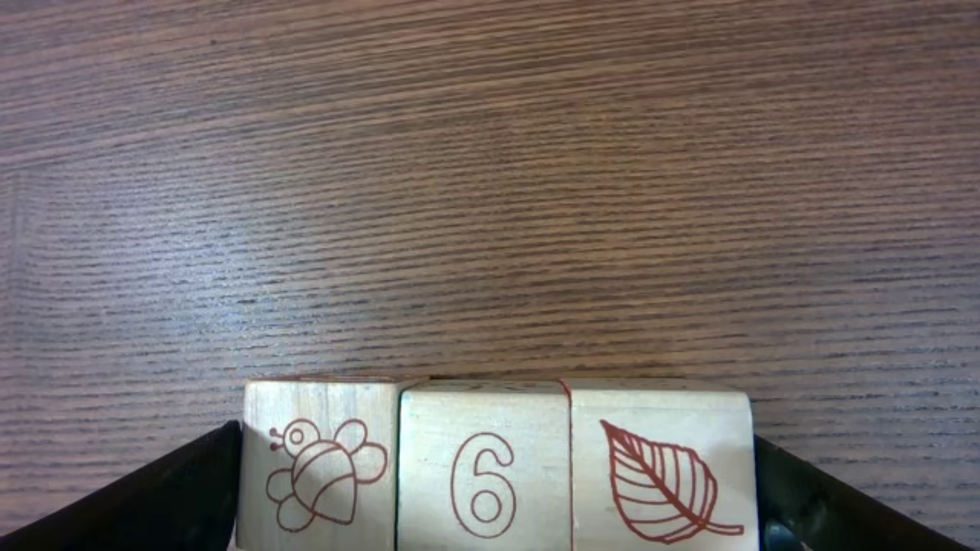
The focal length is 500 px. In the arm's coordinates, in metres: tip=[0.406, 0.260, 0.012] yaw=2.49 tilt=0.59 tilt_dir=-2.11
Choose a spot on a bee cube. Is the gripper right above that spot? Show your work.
Bee cube: pixel (322, 421)
Spot straight below the gripper: (484, 456)
Offset right in the picture: about -0.026 m
Offset up in the picture: about 0.008 m
Picture right, in the arm's axes = (cos(yaw), sin(yaw)) = (cos(2.49), sin(2.49)) = (-0.795, 0.606)
Picture up, in the arm's axes = (-sin(yaw), cos(yaw)) = (-0.606, -0.795)
Move = offset right * picture right + offset up * picture up = -0.026 * (-0.795, 0.606) + 0.008 * (-0.606, -0.795) = (0.016, -0.022) m
New position = tip + move = (0.406, 0.260) + (0.016, -0.022) = (0.422, 0.238) m
Length of the move = sqrt(0.016^2 + (-0.022)^2) = 0.027 m
Lined up (within 0.02 m)? 0.027 >= 0.02, so no
